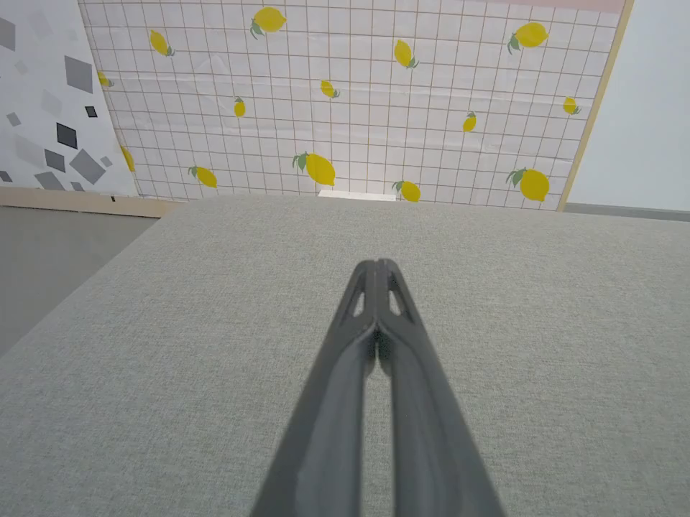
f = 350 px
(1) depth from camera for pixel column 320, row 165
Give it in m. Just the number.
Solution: 0.993
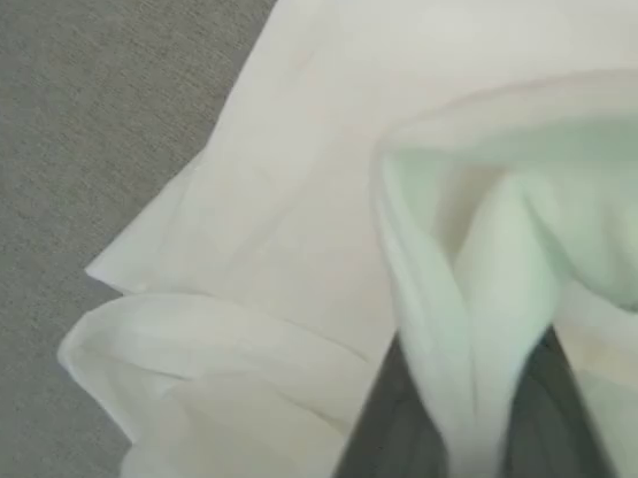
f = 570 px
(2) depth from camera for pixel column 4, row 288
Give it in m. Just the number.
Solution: 0.228
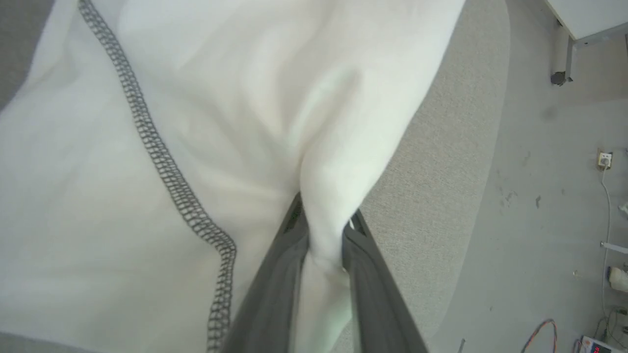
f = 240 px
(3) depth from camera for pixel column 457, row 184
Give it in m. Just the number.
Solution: 0.235
